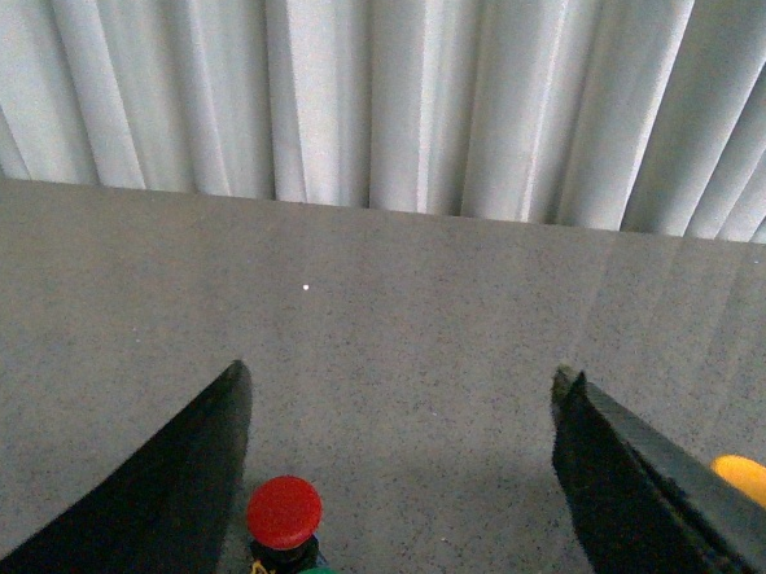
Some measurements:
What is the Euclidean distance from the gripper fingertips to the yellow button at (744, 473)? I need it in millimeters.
283 millimeters
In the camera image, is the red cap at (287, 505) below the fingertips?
yes
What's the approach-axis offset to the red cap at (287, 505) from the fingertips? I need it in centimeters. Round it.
9 centimeters
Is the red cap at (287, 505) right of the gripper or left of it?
left
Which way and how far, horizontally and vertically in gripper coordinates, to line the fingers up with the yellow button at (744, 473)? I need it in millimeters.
204 millimeters to the right, then 164 millimeters down
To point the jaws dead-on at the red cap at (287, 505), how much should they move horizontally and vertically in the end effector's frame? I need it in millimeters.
41 millimeters to the left, then 162 millimeters down
